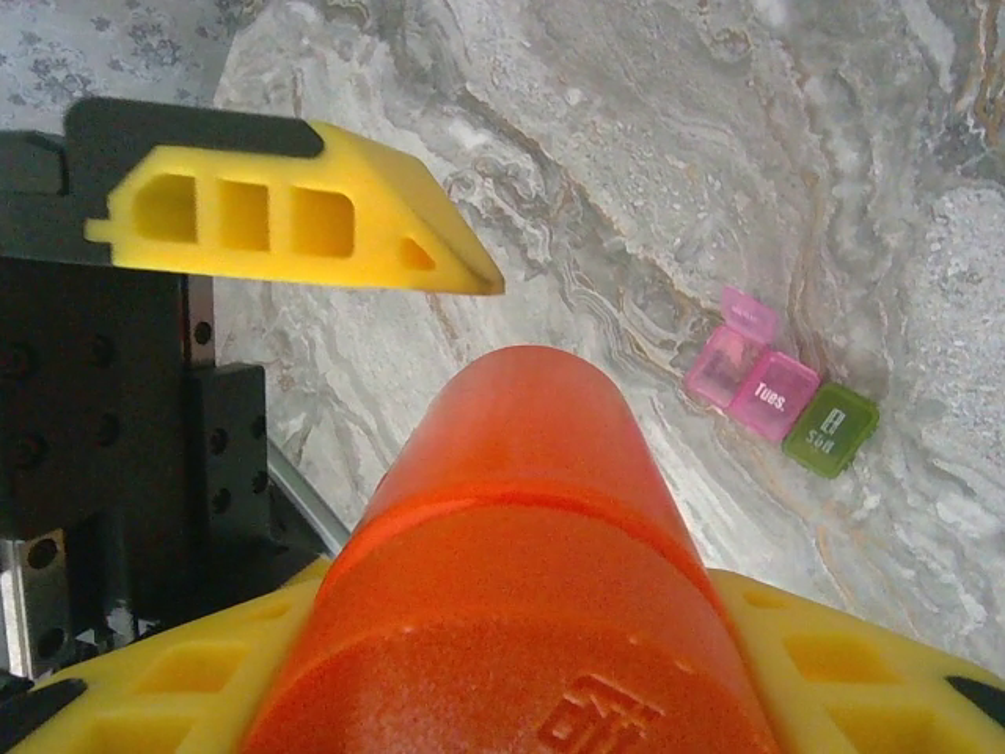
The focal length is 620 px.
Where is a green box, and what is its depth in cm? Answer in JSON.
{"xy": [839, 420], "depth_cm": 28.4}
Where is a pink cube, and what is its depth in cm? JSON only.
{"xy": [779, 385], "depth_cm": 30.0}
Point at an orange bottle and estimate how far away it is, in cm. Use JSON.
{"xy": [518, 600], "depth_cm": 5.1}
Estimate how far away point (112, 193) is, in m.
0.10
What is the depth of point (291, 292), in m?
0.53
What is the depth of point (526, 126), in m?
0.40
